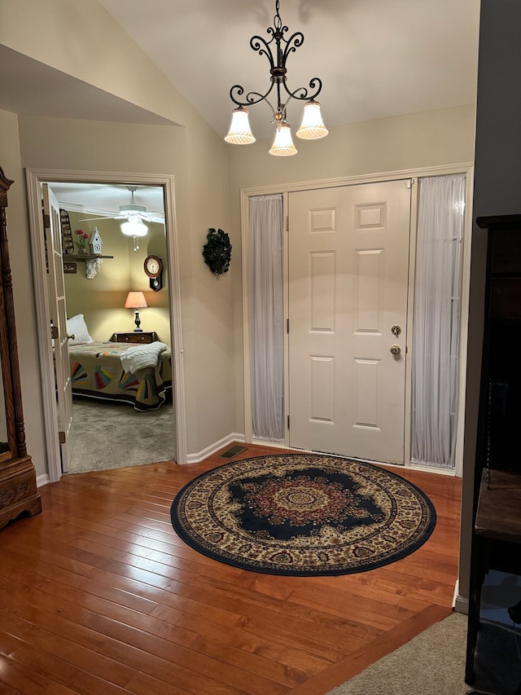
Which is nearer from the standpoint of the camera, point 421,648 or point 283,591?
point 421,648

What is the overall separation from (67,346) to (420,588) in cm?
318

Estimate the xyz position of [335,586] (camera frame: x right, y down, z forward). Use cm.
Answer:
(35, 112, 220)

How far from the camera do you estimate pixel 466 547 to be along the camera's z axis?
1.91 meters

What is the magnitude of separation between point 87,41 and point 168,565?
292cm

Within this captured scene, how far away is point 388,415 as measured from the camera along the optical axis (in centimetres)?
362

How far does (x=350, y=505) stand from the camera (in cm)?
296

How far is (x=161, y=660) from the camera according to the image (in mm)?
1764

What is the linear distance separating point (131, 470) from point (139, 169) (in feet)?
7.44

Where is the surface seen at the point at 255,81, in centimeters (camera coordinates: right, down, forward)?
(-4, -184, 323)

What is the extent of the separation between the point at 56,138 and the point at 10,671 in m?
3.00

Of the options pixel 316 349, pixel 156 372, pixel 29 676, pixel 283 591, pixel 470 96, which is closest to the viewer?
pixel 29 676

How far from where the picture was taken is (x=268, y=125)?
3.64m

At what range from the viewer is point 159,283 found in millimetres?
7652

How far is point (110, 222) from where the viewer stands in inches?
299

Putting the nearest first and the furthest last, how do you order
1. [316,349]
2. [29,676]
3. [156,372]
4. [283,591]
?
[29,676], [283,591], [316,349], [156,372]

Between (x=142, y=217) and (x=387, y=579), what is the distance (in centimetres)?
591

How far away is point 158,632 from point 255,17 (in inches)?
125

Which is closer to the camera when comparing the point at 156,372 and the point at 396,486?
the point at 396,486

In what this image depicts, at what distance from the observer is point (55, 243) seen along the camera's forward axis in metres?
3.65

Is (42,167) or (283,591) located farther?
(42,167)

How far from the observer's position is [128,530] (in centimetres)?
274

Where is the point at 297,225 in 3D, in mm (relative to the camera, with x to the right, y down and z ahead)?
(299, -986, 3777)
